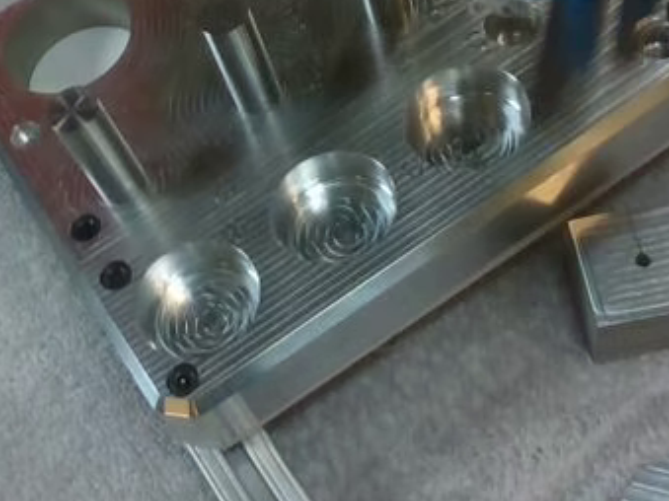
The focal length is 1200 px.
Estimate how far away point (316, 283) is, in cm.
37.2
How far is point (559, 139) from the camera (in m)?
0.377
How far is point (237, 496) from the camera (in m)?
0.379
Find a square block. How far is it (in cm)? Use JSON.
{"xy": [644, 279], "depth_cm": 37.8}
